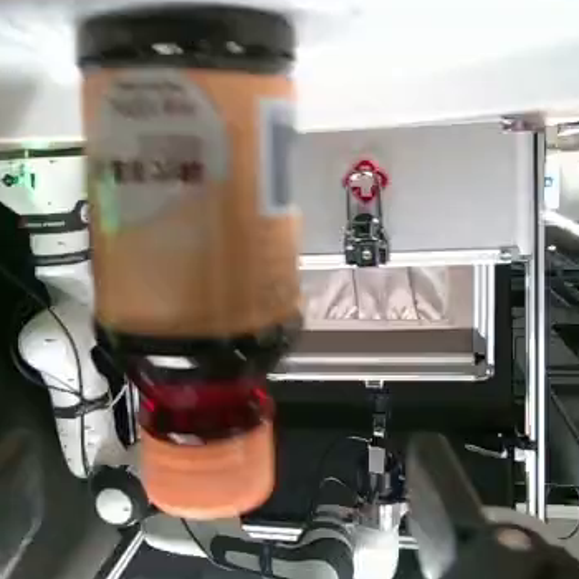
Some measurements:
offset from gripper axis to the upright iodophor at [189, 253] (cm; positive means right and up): [-0.4, +5.2]
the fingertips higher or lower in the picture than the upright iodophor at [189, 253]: lower
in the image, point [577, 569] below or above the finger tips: below
